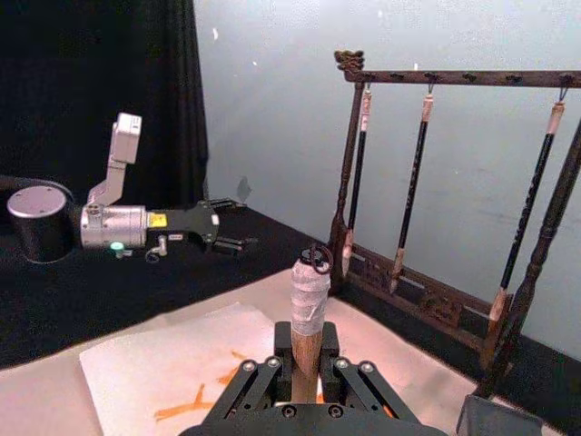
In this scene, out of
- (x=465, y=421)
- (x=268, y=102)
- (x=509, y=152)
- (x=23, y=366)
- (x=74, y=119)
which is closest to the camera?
(x=465, y=421)

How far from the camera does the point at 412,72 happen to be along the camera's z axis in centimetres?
39.9

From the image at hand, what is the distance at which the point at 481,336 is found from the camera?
0.512 m

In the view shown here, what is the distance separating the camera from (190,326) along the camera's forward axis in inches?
18.96

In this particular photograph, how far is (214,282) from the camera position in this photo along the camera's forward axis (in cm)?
61.0

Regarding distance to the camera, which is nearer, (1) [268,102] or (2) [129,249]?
(2) [129,249]

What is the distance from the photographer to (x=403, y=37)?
569 mm

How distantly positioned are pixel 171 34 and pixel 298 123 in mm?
511

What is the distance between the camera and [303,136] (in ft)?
2.577

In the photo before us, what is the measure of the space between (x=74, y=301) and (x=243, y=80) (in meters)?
0.638

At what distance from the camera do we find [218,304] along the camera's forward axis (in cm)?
54.4

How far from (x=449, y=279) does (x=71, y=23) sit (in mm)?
1017

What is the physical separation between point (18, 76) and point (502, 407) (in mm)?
1093

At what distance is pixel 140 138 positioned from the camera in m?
1.026

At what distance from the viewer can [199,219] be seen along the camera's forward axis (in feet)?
1.653

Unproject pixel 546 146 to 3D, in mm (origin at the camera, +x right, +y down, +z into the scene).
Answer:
(228, -63, 312)

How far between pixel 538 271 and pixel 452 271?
0.804ft

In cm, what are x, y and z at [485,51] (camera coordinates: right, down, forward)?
(27.0, -23.0, 48.6)

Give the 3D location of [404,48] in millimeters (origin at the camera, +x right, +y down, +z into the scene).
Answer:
(187, -274, 572)

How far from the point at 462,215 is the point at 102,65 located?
3.042ft

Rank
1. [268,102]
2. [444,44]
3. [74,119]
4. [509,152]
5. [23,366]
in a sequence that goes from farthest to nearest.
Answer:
[74,119]
[268,102]
[444,44]
[509,152]
[23,366]

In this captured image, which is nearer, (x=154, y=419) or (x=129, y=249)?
(x=154, y=419)

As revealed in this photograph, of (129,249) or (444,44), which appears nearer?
(129,249)
